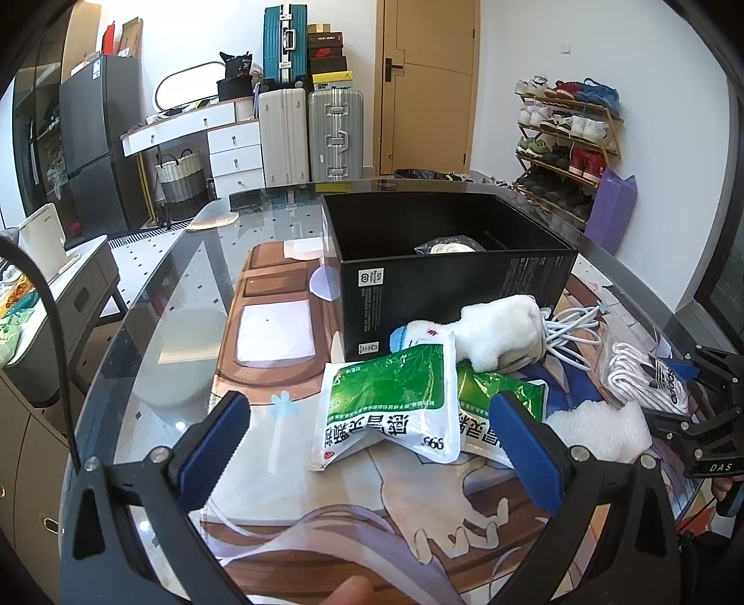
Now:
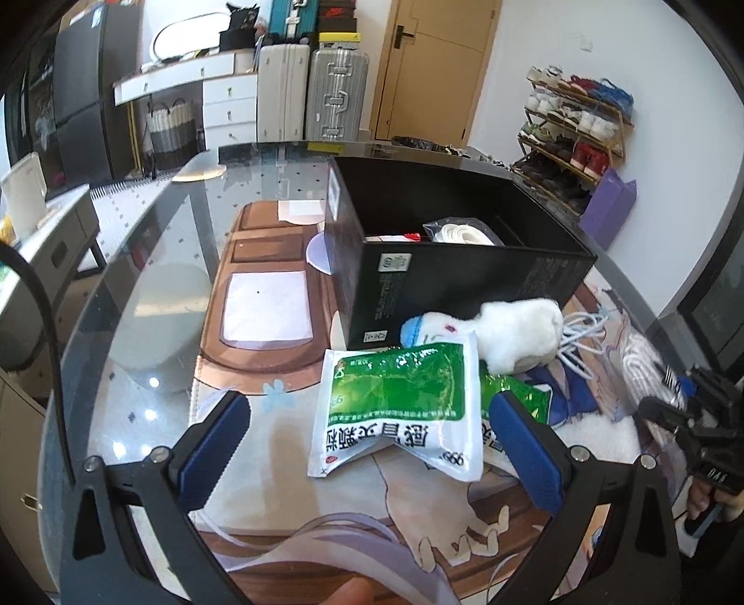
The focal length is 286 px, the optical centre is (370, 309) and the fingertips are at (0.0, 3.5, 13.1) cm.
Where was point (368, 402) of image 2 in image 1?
[359, 401]
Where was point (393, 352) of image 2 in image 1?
[383, 358]
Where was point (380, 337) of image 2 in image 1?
[373, 349]
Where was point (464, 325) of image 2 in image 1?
[445, 328]
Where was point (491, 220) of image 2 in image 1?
[480, 236]
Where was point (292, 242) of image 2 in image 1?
[297, 276]
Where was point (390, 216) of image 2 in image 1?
[386, 244]
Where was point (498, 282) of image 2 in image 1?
[481, 288]
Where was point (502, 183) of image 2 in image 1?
[487, 198]
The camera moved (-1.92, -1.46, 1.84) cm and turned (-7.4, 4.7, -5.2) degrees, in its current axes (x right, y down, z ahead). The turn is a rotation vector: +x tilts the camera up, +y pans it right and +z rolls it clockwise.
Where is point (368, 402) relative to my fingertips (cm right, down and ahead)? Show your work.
Same point in image 1: (359, 401)
Lens distortion: small
Without the rotation = (359, 401) rotated by (7.4, -4.7, 5.2) degrees = (330, 360)
Parallax in y = 360 − 402 = -42 px
Pixels from centre = 360 − 309 = 51 px
Depth = (focal length × move down − pixels from centre × move ahead) / parallax = (286 × (-1.46) − 51 × 1.84) / (-42) = (-417.56 − 93.84) / (-42) = -511.4 / (-42) = 12.2 cm
Right of the camera = (x − centre x) × depth / focal length = (368 − 370) × 12.2 / 286 = -0.1 cm
Down from the camera = (y − centre y) × depth / focal length = (402 − 309) × 12.2 / 286 = 4.0 cm
From the fingertips = (right, down, depth) − fingertips = (-0.1, 4.0, 12.2) − (0.0, 3.5, 13.1) = (-0.1, 0.5, -0.9) cm
If I closed now, would that point be between the fingertips? yes
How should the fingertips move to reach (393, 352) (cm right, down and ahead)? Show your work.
Same point in image 1: (383, 358)
Lens distortion: small
Without the rotation = (383, 358) rotated by (7.4, -4.7, 5.2) degrees = (357, 321)
Parallax in x = 357 − 393 = -36 px
Pixels from centre = 357 − 370 = -13 px
Depth = (focal length × move right − pixels from centre × move ahead) / parallax = (286 × (-1.92) − (-13) × 1.84) / (-36) = (-549.12 − (-23.92)) / (-36) = -525.2 / (-36) = 14.6 cm
Right of the camera = (x − centre x) × depth / focal length = (393 − 370) × 14.6 / 286 = 1.2 cm
Down from the camera = (y − centre y) × depth / focal length = (352 − 309) × 14.6 / 286 = 2.2 cm
From the fingertips = (right, down, depth) − fingertips = (1.2, 2.2, 14.6) − (0.0, 3.5, 13.1) = (1.2, -1.3, 1.5) cm
If I closed now, would that point be between the fingertips? no
